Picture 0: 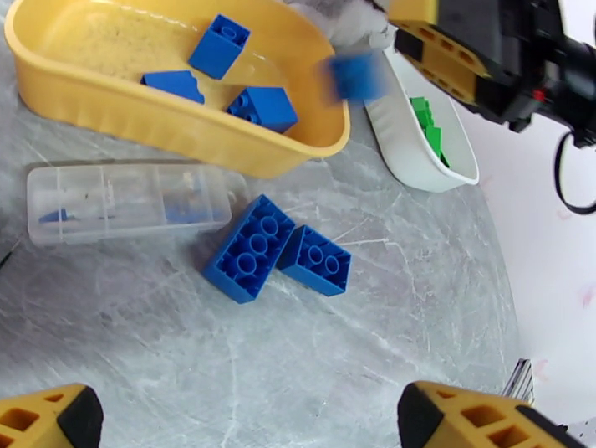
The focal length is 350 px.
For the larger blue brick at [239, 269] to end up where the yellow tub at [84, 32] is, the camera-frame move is 0.13 meters to the left, 0.18 meters up and 0.01 meters forward.
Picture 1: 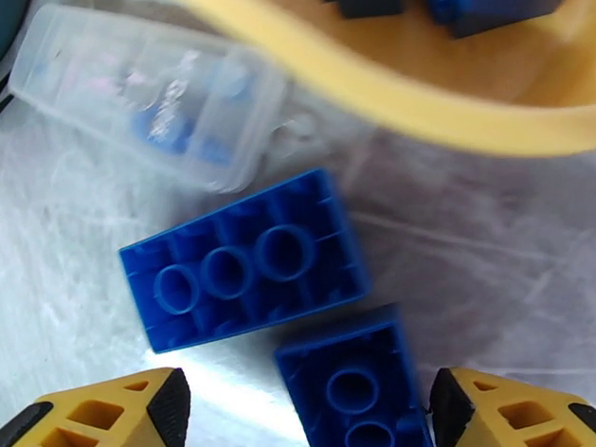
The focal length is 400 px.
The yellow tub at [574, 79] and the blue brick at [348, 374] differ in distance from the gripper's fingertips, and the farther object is the yellow tub.
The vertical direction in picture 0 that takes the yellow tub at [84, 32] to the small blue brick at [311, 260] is down.
